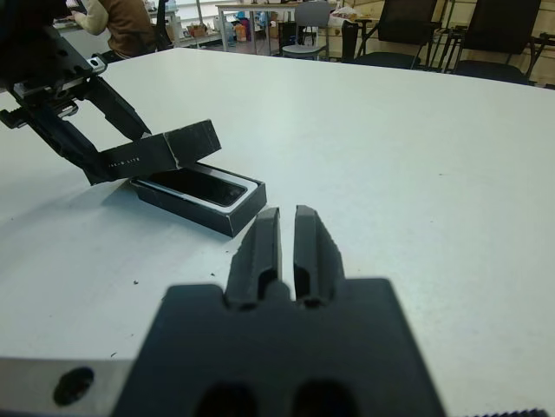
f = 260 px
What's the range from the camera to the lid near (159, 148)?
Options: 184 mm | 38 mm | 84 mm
184 mm
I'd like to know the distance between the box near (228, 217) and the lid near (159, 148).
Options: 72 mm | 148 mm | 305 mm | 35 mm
72 mm
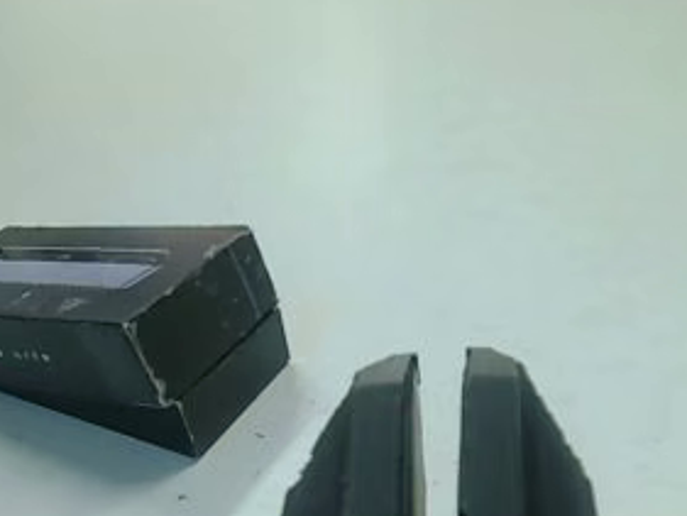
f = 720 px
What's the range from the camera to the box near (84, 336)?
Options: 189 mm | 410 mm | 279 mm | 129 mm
189 mm
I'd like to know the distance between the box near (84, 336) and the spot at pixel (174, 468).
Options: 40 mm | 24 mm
40 mm
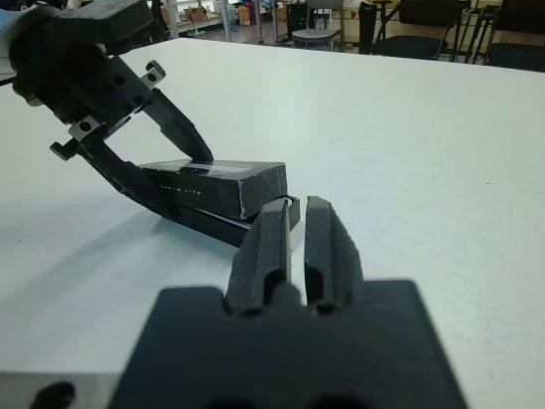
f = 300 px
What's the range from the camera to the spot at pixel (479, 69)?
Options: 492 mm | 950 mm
492 mm
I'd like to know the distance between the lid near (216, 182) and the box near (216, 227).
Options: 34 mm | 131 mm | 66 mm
34 mm
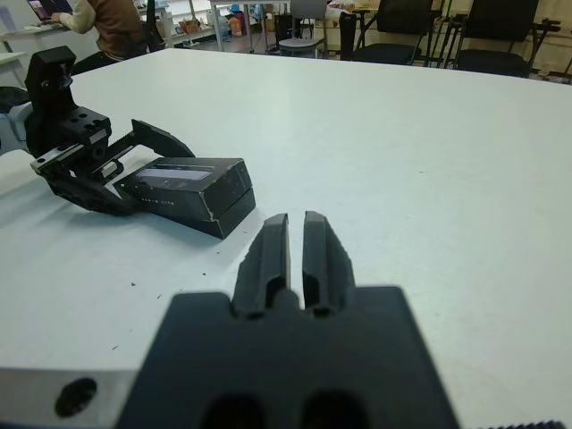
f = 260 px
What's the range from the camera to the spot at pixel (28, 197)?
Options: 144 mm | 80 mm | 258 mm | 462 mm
258 mm
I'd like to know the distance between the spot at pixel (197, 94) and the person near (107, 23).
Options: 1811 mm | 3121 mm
1811 mm
